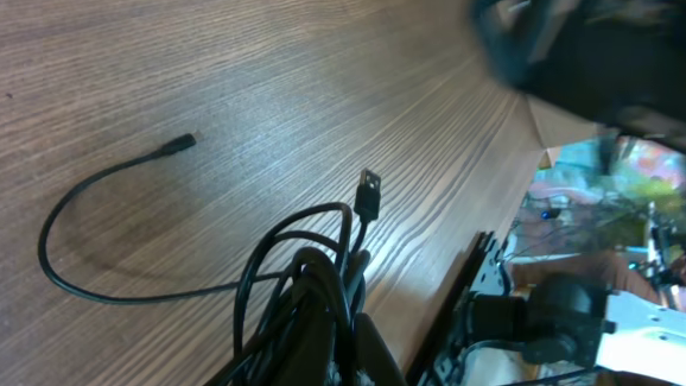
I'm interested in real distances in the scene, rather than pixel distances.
The distance of the point at (216, 340) from the point at (591, 42) is about 29 cm.
Comparing the point at (637, 70) with the point at (216, 340), the nearer to the camera is the point at (637, 70).
Comparing how far the point at (134, 102) and the point at (341, 146) are from the camera, the nearer is the point at (134, 102).
Along the camera's viewing axis, the point at (591, 42) is 20 cm out.
The point at (592, 112) has a depth from the camera of 20 cm.
The range from the camera to the point at (83, 163) is 23 cm.
The segment joining the point at (592, 112) and the point at (341, 146) has a length of 23 cm.
